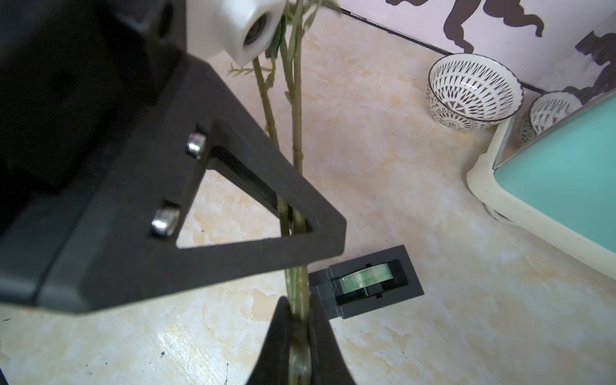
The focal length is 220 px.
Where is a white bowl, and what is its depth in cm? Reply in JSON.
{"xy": [473, 91], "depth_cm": 32.6}
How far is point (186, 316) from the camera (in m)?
0.244
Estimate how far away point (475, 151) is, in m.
0.313
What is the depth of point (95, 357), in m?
0.233
